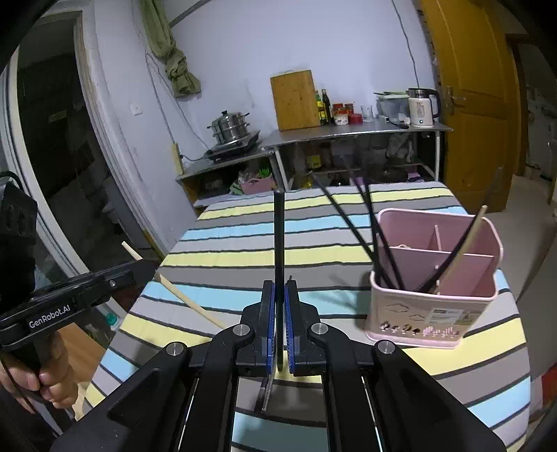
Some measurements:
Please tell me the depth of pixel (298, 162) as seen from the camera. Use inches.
58.7in
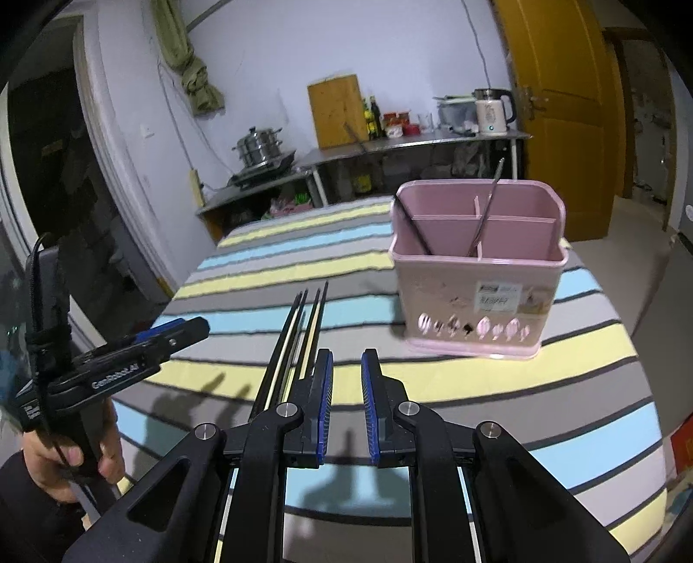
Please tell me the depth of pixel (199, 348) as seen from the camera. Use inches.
13.8in
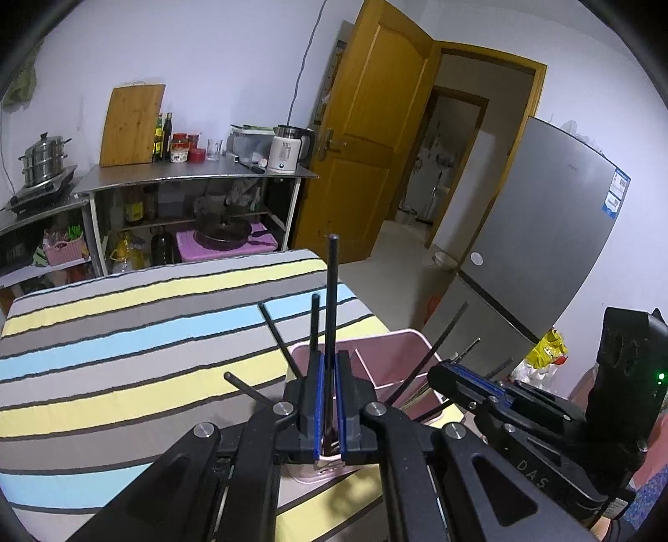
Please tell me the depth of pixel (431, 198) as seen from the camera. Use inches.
140.9in
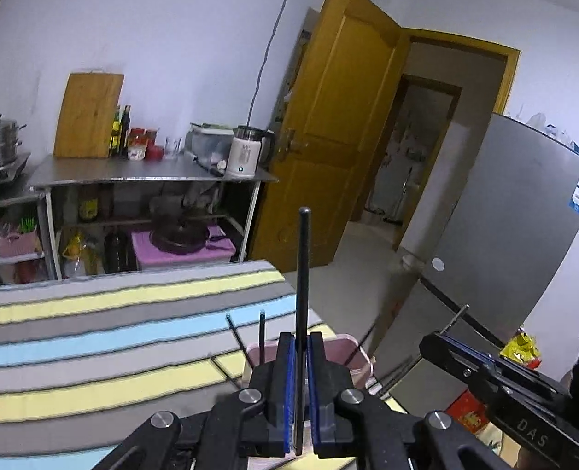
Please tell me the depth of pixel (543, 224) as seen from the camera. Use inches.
27.3in
